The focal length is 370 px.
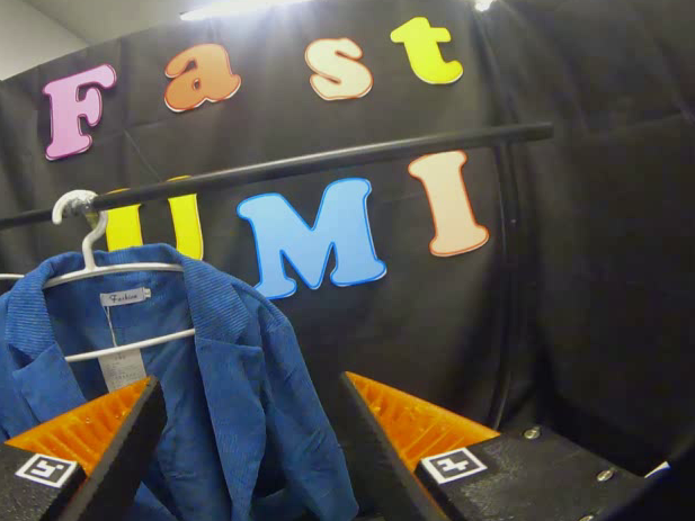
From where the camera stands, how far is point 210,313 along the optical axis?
32.8cm

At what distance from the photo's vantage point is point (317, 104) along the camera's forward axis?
0.879 m

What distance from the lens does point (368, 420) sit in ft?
0.383

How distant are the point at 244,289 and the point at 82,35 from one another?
3.332 metres

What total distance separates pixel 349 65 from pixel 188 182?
0.832 m

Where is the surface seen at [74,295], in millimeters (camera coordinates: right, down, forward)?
(-260, 49, 279)

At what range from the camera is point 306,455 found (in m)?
0.423

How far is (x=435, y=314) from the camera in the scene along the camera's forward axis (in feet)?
2.974

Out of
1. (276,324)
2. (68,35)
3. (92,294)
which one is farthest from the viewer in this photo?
(68,35)

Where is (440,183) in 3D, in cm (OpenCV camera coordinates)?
(25.3, -21.5, 90.8)

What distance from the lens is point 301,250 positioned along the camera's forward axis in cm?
87.3

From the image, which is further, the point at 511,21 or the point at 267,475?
the point at 511,21

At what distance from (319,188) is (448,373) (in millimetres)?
652

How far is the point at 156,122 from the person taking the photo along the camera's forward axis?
81.4 centimetres

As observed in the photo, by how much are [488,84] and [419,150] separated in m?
0.869

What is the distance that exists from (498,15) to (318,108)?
0.699 metres

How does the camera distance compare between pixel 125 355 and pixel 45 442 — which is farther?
pixel 125 355

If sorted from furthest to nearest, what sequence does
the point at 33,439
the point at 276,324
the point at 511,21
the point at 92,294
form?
the point at 511,21
the point at 276,324
the point at 92,294
the point at 33,439

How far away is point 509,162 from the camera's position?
89.2 cm

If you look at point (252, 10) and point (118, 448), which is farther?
point (252, 10)

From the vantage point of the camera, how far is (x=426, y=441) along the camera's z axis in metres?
0.100

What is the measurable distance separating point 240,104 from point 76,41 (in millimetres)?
2604

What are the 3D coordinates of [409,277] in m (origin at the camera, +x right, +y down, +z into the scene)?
(0.158, 0.050, 0.904)
